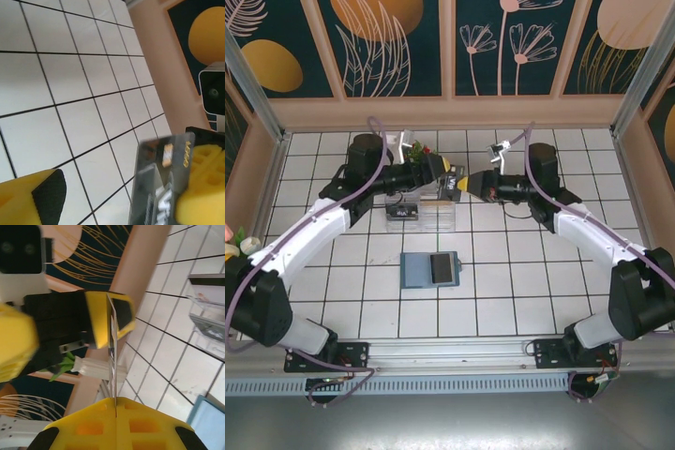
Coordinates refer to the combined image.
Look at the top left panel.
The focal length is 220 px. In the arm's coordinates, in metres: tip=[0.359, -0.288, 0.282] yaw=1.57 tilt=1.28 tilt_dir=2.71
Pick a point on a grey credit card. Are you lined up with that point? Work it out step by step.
Grey credit card: pixel (154, 187)
Where the gripper would land, going straight down: (136, 181)
Gap right in the picture ≈ 0.017 m
Gap up in the picture ≈ 0.001 m
Picture right, in the arm's axes = (cos(yaw), sin(yaw)) = (cos(1.57), sin(1.57)) = (0.001, 1.000)
Picture up, in the arm's axes = (-sin(yaw), cos(yaw)) = (-1.000, 0.001)
Move = gap right · picture right + gap up · picture up = 0.017 · (0.001, 1.000) + 0.001 · (-1.000, 0.001) = (-0.001, 0.017) m
New position = tip + move = (0.359, -0.288) + (-0.001, 0.017) = (0.358, -0.271) m
Length of the move = √((-0.001)² + 0.017²) = 0.017 m
Lined up (within 0.02 m)? 0.017 < 0.02, so yes
